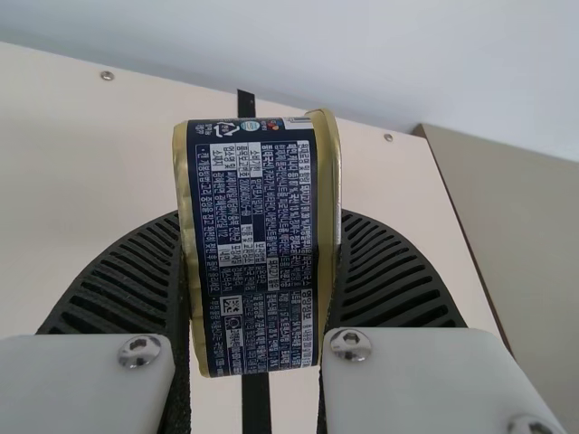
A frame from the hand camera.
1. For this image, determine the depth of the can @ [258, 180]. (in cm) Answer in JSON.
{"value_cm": 9.8}
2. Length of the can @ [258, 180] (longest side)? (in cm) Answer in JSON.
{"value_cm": 7.7}
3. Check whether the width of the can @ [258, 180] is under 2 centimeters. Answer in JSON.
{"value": false}
